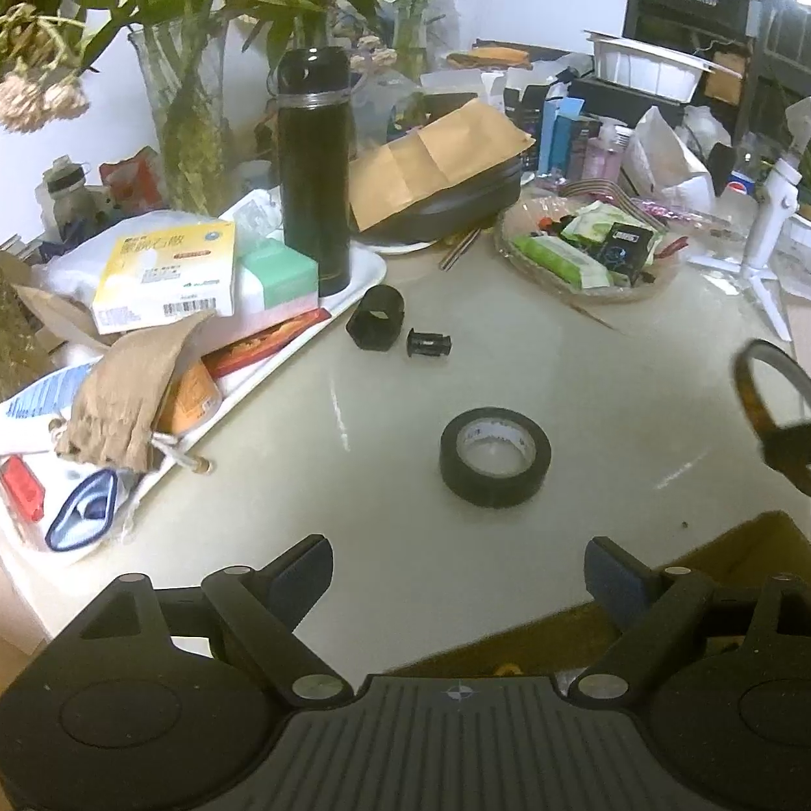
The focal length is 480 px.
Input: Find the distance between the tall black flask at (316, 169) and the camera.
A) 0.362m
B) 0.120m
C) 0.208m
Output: A)
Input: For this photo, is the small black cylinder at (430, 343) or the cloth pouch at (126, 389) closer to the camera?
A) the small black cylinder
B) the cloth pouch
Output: B)
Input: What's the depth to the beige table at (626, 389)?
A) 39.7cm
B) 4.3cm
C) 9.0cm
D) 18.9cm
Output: A)
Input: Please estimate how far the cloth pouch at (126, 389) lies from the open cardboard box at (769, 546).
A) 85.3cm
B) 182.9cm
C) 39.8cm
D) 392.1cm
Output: C)
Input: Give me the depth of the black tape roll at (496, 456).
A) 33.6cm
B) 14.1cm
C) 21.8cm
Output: A)
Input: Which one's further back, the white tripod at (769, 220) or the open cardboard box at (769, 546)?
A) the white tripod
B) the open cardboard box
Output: A)
